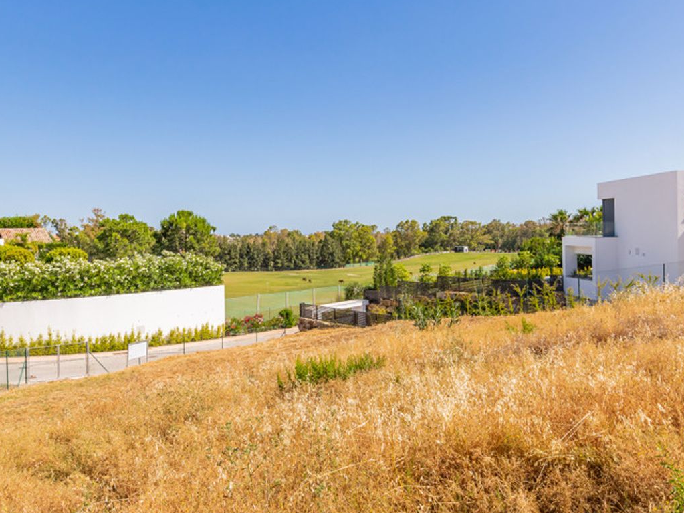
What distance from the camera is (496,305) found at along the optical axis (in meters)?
14.8

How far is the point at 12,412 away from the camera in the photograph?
928 cm

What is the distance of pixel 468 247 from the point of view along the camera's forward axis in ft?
210

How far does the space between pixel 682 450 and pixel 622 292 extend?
768 centimetres

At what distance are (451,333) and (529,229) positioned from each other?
5548 centimetres

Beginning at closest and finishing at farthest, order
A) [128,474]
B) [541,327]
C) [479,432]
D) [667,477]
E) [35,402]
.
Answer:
1. [667,477]
2. [479,432]
3. [128,474]
4. [541,327]
5. [35,402]

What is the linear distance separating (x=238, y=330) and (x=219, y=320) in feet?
3.51

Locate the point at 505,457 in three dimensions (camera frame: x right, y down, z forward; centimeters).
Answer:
(110, 132, 312)

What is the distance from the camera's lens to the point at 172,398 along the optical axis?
248 inches

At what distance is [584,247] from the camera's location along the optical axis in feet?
73.2

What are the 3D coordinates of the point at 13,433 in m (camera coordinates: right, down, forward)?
(-4.09, 2.22, 6.37)

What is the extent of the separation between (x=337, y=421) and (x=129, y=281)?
20.5 metres

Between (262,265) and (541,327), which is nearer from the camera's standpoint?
(541,327)

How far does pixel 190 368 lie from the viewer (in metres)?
12.4

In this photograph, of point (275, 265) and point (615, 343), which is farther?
point (275, 265)

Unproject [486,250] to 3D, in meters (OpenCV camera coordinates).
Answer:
(19.23, -0.76, 60.91)

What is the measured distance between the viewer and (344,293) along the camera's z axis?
2956 cm

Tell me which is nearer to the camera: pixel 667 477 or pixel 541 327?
pixel 667 477

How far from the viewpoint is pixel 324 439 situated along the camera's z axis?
12.0 feet

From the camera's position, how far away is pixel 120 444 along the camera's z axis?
16.1ft

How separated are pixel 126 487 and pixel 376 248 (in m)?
59.7

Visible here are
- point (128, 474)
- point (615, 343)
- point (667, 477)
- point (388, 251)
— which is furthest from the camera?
point (388, 251)

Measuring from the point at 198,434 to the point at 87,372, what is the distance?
550 inches
